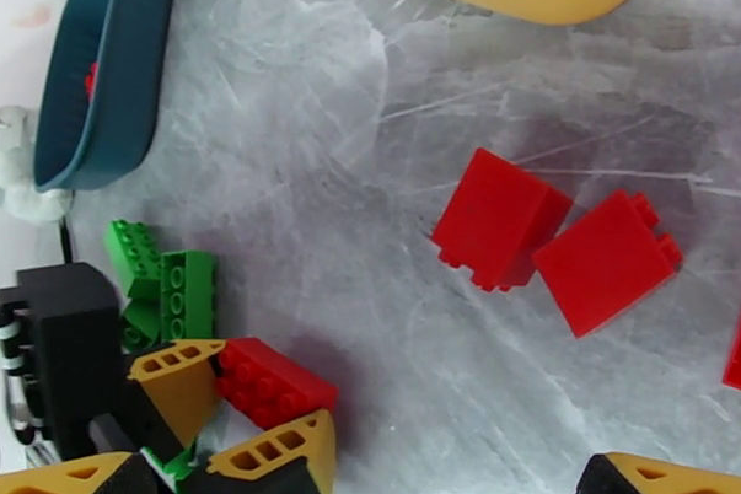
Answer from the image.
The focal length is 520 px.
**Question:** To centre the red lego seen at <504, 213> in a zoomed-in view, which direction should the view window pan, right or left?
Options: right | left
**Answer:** right

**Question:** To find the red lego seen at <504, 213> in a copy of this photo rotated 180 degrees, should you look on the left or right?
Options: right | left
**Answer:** left

